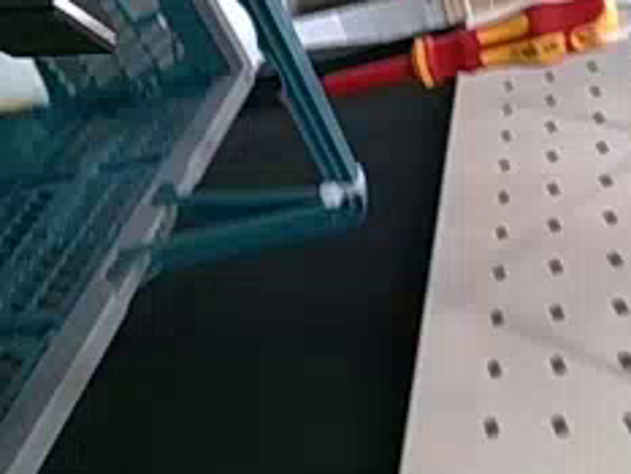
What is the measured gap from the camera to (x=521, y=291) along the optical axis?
281mm

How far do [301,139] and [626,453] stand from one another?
36.4 cm

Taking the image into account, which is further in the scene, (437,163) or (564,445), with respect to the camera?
(437,163)

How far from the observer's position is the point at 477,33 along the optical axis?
0.29 m

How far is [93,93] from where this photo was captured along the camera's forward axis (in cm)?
42.8

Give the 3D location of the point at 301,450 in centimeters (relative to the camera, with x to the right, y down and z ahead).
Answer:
(-0.6, 10.8, 29.3)

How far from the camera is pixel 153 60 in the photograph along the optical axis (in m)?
0.40

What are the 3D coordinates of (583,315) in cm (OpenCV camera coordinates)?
(12.4, 3.6, 25.5)

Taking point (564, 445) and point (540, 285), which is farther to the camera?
point (540, 285)

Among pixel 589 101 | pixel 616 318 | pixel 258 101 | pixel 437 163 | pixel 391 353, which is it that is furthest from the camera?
pixel 258 101

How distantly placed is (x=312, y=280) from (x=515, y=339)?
0.490ft

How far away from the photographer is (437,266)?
0.32 meters

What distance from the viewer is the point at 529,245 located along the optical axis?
0.30 m

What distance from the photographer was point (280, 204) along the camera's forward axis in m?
0.26

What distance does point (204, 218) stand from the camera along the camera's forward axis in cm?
29.7

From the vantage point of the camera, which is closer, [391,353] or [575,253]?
[575,253]

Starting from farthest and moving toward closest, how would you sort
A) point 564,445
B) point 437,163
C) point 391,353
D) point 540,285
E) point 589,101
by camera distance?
point 437,163, point 589,101, point 391,353, point 540,285, point 564,445

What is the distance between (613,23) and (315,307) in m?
0.22

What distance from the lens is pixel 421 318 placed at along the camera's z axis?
0.32 metres

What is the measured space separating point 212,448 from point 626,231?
0.802 feet

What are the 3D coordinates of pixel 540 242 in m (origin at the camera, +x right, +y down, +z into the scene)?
(0.118, 0.003, 0.296)

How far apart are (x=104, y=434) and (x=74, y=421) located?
0.100 feet

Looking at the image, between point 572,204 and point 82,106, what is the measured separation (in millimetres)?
332
